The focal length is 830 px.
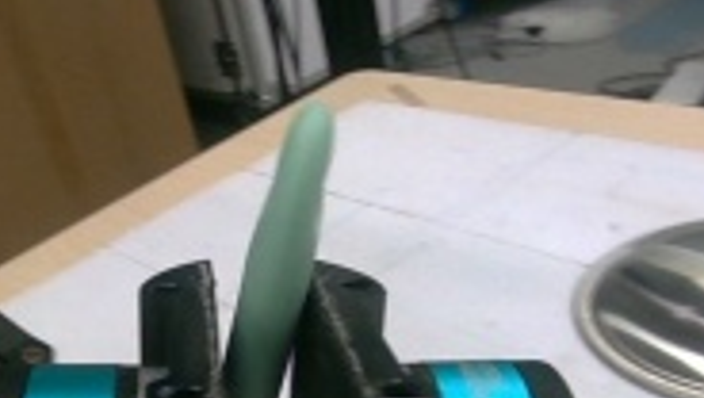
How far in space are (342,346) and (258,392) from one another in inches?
0.57

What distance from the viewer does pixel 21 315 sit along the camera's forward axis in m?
0.51

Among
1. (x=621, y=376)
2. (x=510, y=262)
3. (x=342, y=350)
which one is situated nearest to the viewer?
(x=342, y=350)

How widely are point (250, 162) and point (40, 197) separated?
1099 millimetres

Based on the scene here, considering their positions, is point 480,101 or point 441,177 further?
point 480,101

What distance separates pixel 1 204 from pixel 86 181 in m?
0.20

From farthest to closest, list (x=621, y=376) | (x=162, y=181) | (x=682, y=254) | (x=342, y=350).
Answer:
(x=162, y=181), (x=682, y=254), (x=621, y=376), (x=342, y=350)

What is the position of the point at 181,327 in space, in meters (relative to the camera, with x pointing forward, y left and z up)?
(0.088, 0.018, -0.014)

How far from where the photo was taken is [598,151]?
0.56 m

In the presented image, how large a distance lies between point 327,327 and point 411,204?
45.8 centimetres

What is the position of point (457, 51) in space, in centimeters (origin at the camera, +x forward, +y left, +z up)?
(271.1, -29.6, 43.6)

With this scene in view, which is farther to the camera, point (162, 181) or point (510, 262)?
point (162, 181)

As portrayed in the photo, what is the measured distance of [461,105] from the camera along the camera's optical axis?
2.240 feet

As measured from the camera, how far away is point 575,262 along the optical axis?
0.46 meters

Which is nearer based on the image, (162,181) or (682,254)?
(682,254)

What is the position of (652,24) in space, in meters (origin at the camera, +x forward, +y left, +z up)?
(2.622, -0.806, 0.471)

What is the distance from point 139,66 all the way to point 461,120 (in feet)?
4.22

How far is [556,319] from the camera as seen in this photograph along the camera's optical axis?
41.8cm

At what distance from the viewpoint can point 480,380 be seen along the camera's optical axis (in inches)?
3.25

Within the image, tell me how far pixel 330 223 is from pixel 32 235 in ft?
4.09

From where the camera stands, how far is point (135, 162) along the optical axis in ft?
5.95

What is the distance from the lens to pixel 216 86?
230.3 centimetres

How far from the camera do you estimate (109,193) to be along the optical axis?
1.76 meters
